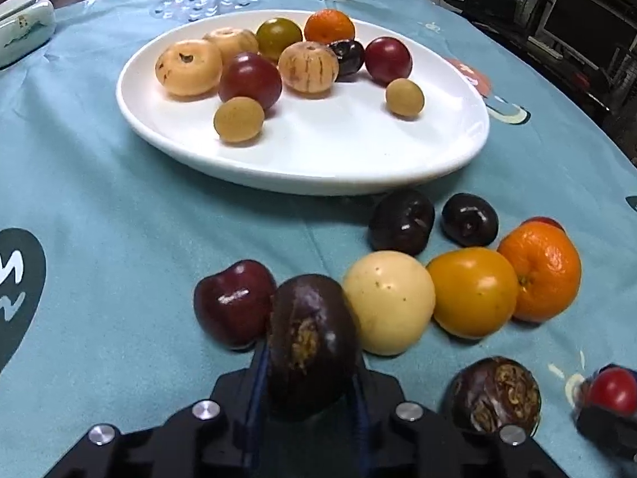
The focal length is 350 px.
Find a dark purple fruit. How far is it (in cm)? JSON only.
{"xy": [400, 224], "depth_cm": 14.3}
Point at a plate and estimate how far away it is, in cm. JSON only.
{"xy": [340, 143], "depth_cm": 19.7}
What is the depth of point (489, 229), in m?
0.156
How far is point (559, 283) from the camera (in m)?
0.119
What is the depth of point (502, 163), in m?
0.219
